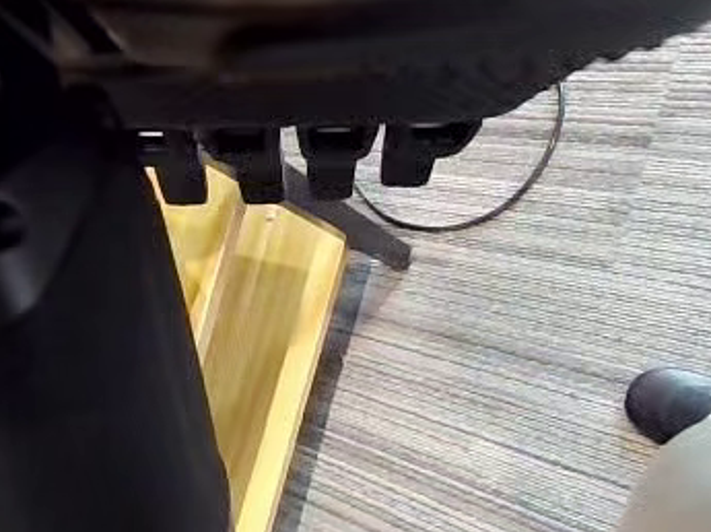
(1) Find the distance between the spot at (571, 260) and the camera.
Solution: About 60.1cm.
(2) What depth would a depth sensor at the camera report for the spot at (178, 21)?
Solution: About 4.8cm.
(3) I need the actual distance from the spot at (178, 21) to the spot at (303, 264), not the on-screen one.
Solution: About 54.4cm.
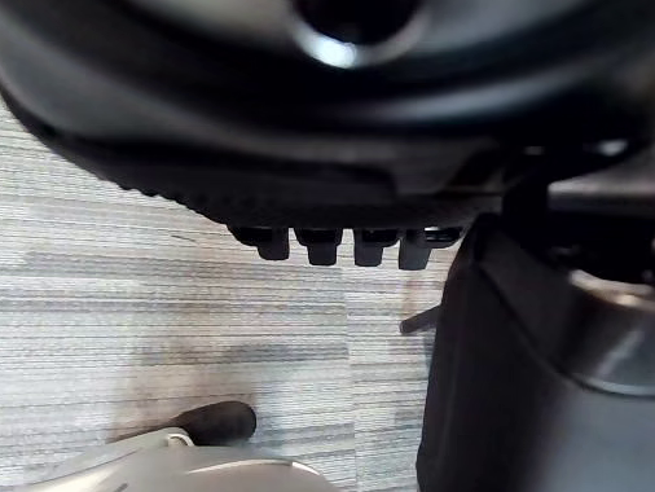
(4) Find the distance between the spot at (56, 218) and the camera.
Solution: About 53.0cm.
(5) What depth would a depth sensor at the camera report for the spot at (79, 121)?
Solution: About 5.4cm.
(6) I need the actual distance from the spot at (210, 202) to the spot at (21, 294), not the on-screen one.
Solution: About 55.7cm.
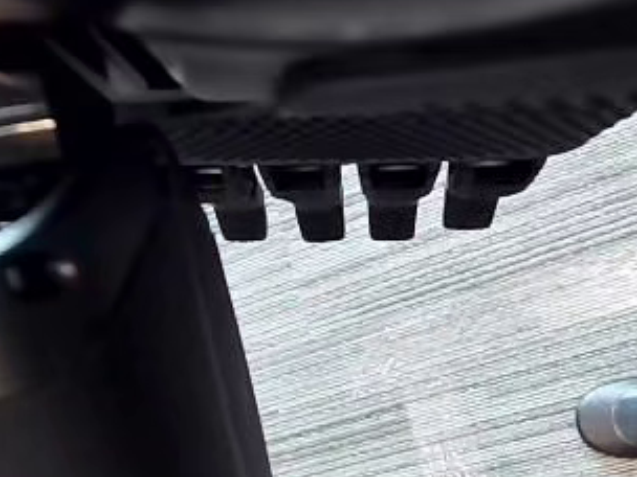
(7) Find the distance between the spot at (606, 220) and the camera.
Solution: About 54.1cm.
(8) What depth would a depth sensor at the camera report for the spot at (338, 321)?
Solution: About 60.8cm.
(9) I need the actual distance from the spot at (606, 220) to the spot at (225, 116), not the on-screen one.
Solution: About 54.1cm.
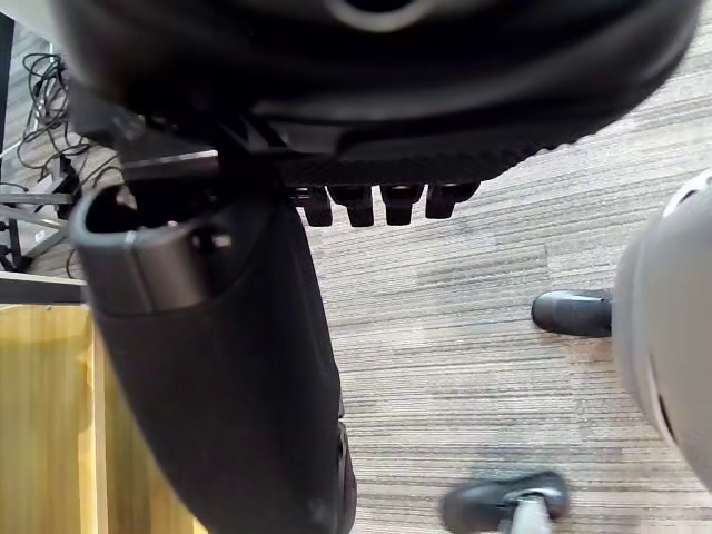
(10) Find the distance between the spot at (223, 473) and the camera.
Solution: About 6.0cm.
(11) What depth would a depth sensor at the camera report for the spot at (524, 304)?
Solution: About 53.6cm.
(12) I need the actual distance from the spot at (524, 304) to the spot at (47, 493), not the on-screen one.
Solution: About 70.4cm.
